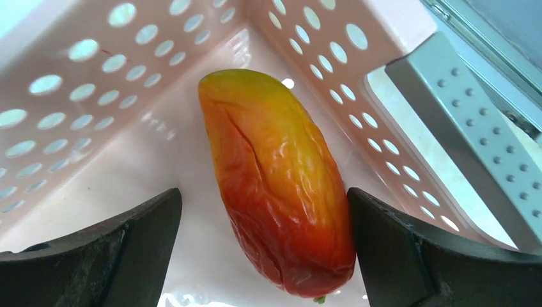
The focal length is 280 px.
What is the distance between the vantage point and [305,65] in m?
0.14

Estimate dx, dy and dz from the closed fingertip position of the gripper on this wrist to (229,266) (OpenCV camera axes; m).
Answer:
(-0.020, 0.044, 0.011)

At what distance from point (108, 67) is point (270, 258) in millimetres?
93

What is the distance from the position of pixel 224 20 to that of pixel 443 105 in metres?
0.10

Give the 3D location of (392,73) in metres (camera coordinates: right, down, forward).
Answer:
(0.035, -0.024, 0.080)

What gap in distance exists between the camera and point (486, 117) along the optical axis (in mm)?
71

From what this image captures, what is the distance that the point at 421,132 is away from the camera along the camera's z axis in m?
0.10

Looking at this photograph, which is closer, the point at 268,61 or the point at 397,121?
the point at 397,121

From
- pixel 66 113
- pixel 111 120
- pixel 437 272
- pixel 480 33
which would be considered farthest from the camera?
pixel 480 33

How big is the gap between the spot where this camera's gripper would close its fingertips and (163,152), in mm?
59

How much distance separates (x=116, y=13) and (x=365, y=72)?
3.10 inches

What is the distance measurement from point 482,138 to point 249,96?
0.256 feet

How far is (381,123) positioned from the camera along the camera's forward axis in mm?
112

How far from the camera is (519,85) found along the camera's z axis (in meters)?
0.20

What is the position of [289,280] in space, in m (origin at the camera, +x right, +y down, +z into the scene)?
(0.007, 0.051, 0.113)

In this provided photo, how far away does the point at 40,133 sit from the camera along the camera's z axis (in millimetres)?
98

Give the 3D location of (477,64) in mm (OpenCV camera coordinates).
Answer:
(131, -58, 173)

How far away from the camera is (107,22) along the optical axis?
78 millimetres

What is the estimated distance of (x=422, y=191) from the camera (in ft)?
0.41

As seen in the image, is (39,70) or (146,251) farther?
(146,251)

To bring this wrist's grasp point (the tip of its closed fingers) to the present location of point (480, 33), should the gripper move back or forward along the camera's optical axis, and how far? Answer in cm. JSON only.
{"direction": "forward", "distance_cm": 5.0}

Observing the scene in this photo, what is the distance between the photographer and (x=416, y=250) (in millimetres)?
80

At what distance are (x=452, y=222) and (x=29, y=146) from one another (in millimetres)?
173

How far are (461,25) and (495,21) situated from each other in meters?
0.02

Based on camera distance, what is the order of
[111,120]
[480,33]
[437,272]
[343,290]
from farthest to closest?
[480,33], [343,290], [111,120], [437,272]

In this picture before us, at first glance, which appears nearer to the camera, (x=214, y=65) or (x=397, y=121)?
(x=397, y=121)

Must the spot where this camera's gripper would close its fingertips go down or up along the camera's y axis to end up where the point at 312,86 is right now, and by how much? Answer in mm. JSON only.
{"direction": "up", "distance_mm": 57}
